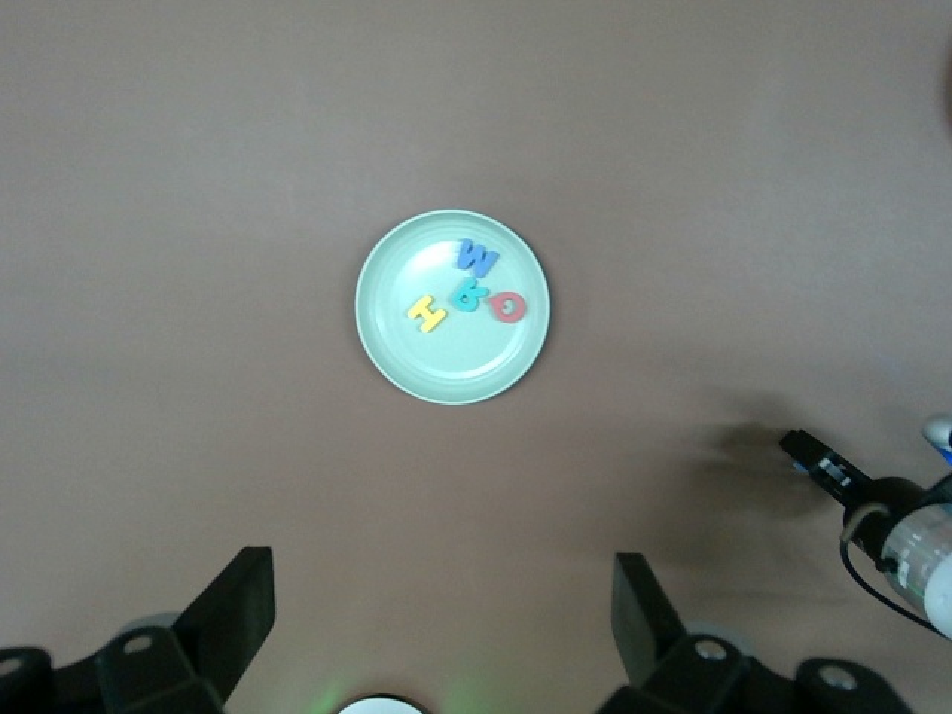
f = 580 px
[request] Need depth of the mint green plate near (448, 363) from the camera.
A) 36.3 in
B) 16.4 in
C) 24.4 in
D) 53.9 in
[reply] C
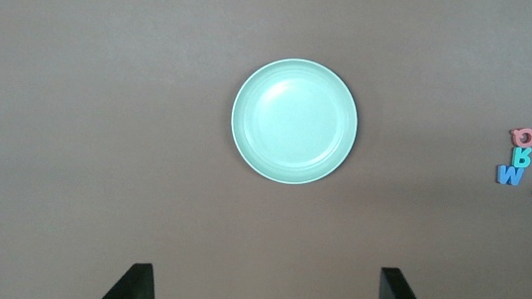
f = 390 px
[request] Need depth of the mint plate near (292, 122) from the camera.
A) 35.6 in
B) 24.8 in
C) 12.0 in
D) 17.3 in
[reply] B
